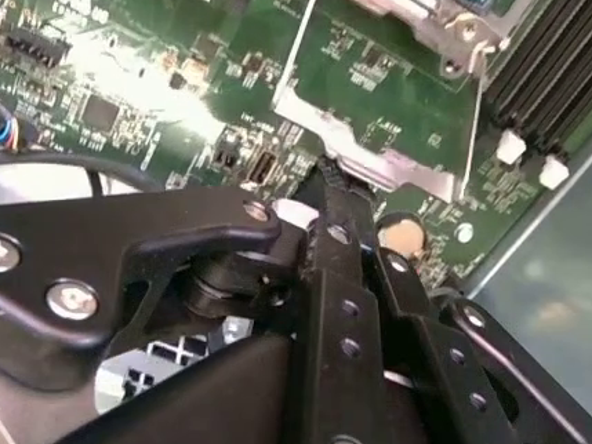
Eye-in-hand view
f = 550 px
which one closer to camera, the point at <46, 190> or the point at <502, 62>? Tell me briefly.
the point at <502, 62>
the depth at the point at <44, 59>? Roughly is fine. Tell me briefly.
Depth: 0.18 m.
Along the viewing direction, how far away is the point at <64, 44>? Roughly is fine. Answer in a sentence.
Its depth is about 0.18 m.
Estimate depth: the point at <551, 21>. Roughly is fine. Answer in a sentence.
The depth is 0.18 m.
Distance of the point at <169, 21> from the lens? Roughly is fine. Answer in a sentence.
The point at <169, 21> sits about 0.18 m away.
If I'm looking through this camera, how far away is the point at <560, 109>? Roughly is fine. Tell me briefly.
Roughly 0.20 m.
